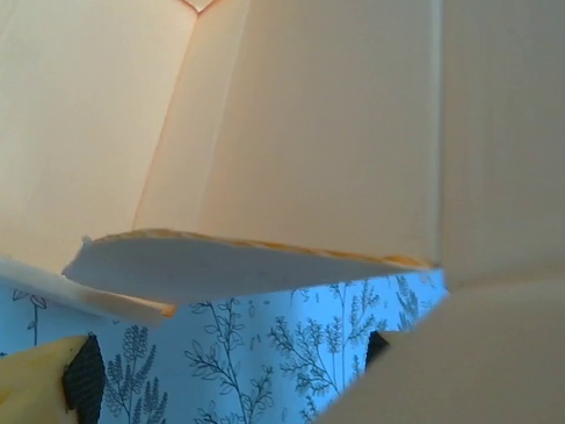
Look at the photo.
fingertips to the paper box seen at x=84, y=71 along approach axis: 11.2 centimeters
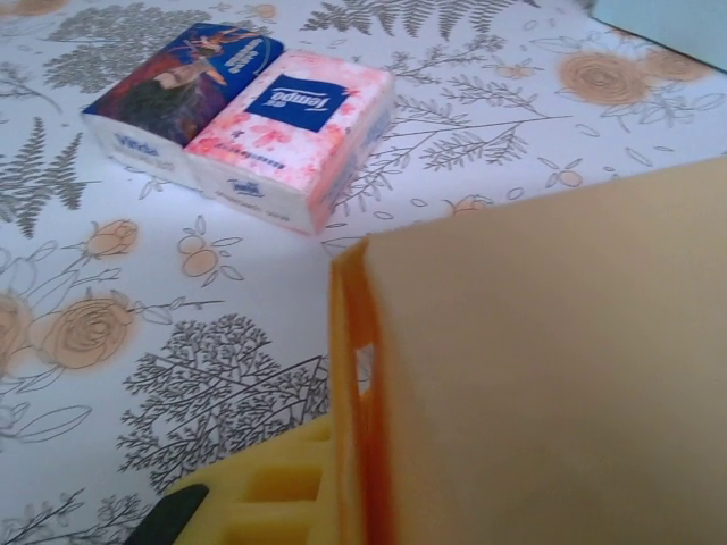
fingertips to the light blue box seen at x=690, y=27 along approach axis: 18.4 centimeters
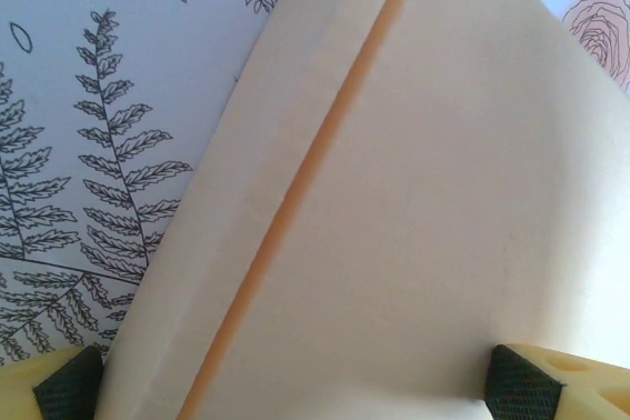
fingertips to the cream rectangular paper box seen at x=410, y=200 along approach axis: 1.0 centimeters
